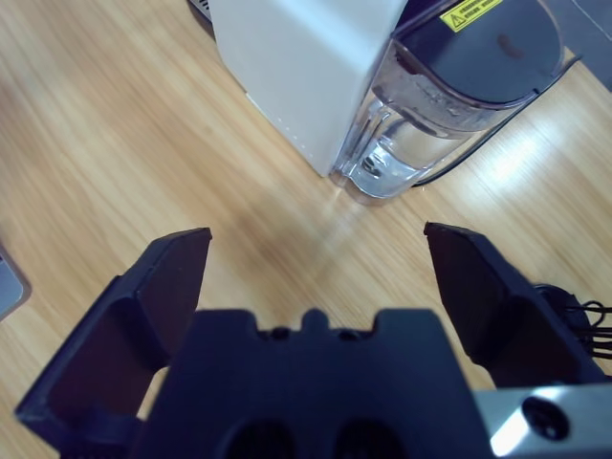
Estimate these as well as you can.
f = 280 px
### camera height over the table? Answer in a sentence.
It's 27.7 centimetres up.

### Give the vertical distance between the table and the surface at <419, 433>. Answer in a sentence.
Its height is 23.6 centimetres.

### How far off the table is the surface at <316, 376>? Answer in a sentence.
It's 22.8 centimetres up.

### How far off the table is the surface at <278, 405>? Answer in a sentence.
It's 23.0 centimetres up.

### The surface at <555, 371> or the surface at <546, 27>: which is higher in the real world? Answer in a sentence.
The surface at <555, 371> is higher.

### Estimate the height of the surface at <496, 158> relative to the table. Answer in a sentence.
It's 0.0 centimetres up.

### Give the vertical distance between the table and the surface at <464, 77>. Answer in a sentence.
It's 16.6 centimetres up.

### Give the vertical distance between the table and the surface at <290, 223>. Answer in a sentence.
Its height is 0.0 centimetres.

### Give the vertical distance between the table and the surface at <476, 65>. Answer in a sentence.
Its height is 16.7 centimetres.

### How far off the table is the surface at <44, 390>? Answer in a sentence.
It's 21.7 centimetres up.

